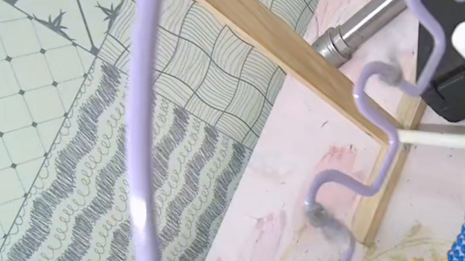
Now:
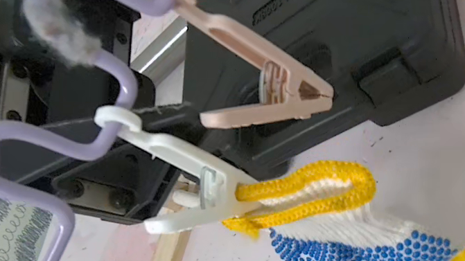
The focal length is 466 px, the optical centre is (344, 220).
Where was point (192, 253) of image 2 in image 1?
[406, 178]
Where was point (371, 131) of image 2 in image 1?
out of view
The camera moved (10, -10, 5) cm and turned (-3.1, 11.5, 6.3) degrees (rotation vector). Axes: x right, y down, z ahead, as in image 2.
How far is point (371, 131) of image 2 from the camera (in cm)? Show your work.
In image 1: out of view, so can't triangulate
Depth by eye ~ 34.0 cm
